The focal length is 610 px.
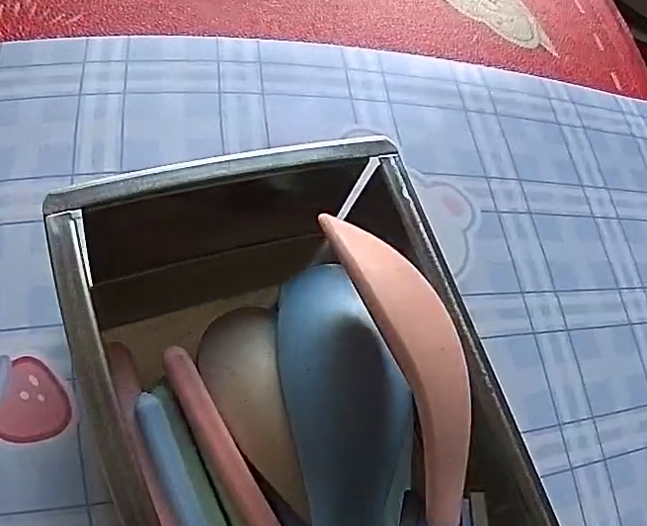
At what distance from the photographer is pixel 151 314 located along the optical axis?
0.168 metres

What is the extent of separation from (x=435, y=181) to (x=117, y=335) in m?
0.125

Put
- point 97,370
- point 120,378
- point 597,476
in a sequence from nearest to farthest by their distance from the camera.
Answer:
1. point 97,370
2. point 120,378
3. point 597,476

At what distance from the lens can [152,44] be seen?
8.42 inches

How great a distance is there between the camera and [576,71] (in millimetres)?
288

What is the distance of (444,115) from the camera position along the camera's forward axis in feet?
0.785

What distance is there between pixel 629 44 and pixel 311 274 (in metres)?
0.283

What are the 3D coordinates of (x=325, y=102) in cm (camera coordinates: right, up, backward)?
(-0.1, 6.0, -22.4)

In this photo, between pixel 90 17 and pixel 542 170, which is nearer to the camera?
pixel 90 17

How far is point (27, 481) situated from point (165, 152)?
0.109m

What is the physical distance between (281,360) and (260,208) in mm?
43

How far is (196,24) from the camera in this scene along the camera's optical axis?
0.225 metres

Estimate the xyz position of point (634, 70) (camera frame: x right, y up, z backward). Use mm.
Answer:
(175, 119, -311)

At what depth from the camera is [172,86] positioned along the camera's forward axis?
20.7 cm

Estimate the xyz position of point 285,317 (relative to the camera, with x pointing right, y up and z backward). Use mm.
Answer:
(-10, -14, -156)

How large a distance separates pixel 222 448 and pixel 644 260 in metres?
0.196

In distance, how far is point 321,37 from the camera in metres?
0.240

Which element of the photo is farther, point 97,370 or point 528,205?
point 528,205

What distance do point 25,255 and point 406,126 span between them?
0.144 meters

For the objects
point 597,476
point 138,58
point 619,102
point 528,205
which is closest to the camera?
point 597,476

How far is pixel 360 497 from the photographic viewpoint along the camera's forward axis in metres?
0.134

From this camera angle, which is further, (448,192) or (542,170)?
(542,170)

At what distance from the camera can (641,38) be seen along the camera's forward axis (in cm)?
96.0
